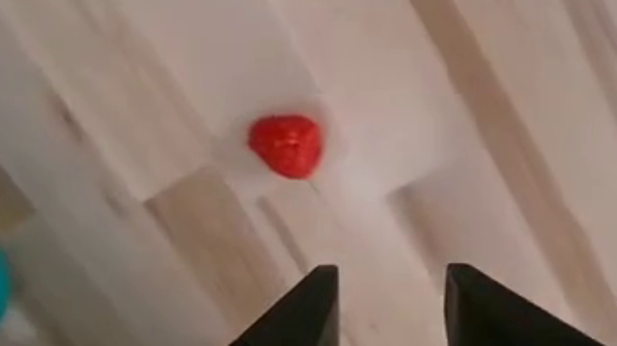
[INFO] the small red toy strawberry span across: 28 millimeters
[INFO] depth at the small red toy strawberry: 204 millimeters
